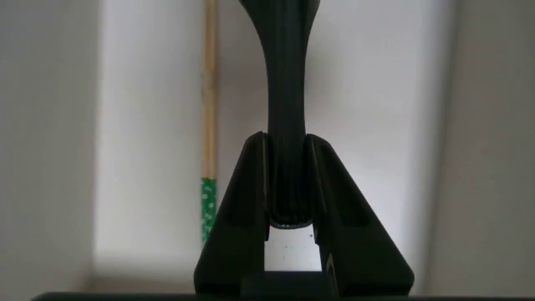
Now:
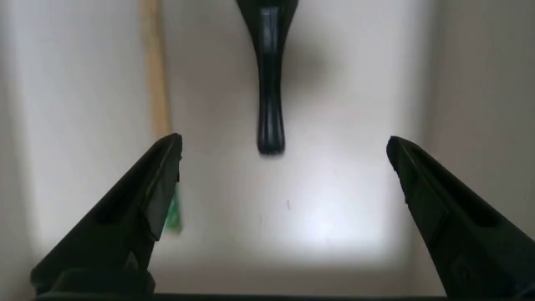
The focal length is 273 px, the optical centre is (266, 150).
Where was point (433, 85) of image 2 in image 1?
[441, 135]
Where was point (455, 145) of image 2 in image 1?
[458, 188]
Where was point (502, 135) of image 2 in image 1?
[494, 182]
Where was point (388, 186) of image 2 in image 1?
[401, 219]
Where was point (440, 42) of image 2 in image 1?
[447, 100]
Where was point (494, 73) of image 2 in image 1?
[487, 131]
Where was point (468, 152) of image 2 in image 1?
[469, 194]
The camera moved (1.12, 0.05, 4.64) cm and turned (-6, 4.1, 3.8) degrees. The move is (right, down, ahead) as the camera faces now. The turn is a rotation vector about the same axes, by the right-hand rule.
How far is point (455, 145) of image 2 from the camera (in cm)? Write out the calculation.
Match in image 1: (458, 188)
Lens distortion: small
With the camera's turn undone = (458, 188) rotated by (6, -4.1, -3.8) degrees = (430, 147)
Disparity in x = 430 − 455 = -25 px
Pixels from centre = 430 − 266 = 164 px
Depth = (focal length × move right − pixels from centre × move ahead) ÷ disparity = (273 × 1.12 − 164 × 4.64) ÷ (-25) = (305.76 − 760.96) ÷ (-25) = -455.2 ÷ (-25) = 18.2 cm
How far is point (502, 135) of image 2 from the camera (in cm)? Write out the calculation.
Match in image 1: (494, 182)
Lens distortion: small
With the camera's turn undone = (494, 182) rotated by (6, -4.1, -3.8) degrees = (462, 139)
Disparity in x = 462 − 502 = -40 px
Pixels from centre = 462 − 266 = 196 px
Depth = (focal length × move right − pixels from centre × move ahead) ÷ disparity = (273 × 1.12 − 196 × 4.64) ÷ (-40) = (305.76 − 909.44) ÷ (-40) = -603.68 ÷ (-40) = 15.1 cm
